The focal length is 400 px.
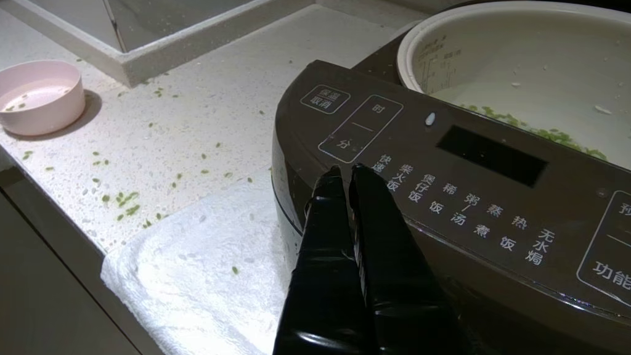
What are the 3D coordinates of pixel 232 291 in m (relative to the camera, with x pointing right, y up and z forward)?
(-0.072, -0.099, 0.341)

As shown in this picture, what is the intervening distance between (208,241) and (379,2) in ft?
1.807

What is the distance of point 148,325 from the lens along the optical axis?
329 millimetres

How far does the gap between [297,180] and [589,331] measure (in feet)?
0.399

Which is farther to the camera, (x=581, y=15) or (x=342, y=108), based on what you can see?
(x=581, y=15)

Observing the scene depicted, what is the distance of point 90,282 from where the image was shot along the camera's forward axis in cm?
73.2

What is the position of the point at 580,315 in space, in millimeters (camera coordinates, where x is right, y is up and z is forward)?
(85, -44, 122)

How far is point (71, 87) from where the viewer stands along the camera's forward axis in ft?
1.817

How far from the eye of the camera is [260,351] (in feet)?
0.992

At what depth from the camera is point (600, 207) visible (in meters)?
0.146

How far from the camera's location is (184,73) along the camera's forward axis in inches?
24.19

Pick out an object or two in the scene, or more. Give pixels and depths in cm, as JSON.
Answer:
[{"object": "bowl", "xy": [29, 95], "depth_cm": 54.6}]

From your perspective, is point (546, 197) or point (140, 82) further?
point (140, 82)

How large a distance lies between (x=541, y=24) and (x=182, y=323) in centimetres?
40.3

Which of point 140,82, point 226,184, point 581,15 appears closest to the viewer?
point 581,15

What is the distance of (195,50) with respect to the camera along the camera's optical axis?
64.4 centimetres

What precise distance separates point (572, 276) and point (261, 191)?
0.326 metres

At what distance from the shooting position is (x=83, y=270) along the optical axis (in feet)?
2.321
